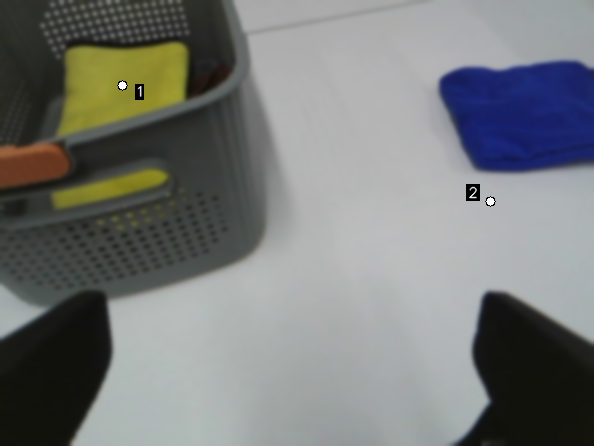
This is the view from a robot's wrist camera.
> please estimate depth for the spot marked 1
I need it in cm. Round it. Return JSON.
{"answer_cm": 52}
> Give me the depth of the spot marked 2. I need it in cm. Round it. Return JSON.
{"answer_cm": 43}
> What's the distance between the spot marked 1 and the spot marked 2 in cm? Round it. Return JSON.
{"answer_cm": 41}
